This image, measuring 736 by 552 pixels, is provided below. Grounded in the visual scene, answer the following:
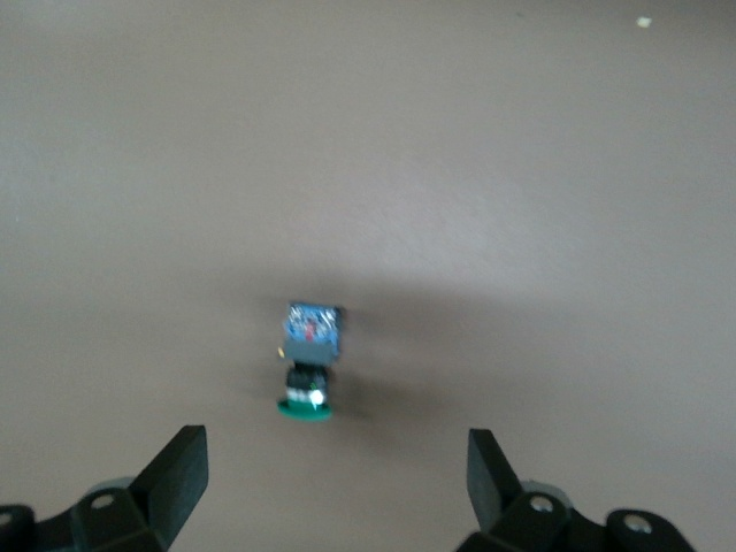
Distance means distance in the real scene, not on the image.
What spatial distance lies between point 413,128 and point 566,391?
0.214m

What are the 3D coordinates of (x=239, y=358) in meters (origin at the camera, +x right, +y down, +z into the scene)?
(-0.099, 0.061, 0.337)

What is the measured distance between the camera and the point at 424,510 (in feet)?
1.063

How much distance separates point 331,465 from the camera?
331 millimetres

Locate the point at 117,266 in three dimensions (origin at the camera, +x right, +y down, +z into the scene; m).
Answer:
(-0.198, -0.009, 0.345)

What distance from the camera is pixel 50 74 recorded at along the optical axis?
346mm

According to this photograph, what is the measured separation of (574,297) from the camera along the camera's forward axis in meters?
0.307

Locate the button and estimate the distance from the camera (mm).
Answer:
(311,367), 306 mm

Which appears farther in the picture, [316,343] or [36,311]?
[36,311]

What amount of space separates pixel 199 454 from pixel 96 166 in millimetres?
294

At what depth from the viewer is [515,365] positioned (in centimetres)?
31.3

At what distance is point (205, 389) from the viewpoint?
0.341 meters

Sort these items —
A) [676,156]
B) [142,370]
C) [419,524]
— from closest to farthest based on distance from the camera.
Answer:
[676,156] → [419,524] → [142,370]

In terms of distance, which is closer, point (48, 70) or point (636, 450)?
point (636, 450)

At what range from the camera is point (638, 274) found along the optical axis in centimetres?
30.1

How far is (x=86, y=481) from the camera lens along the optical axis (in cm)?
35.5

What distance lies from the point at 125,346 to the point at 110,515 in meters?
0.279

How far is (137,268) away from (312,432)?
0.185 m
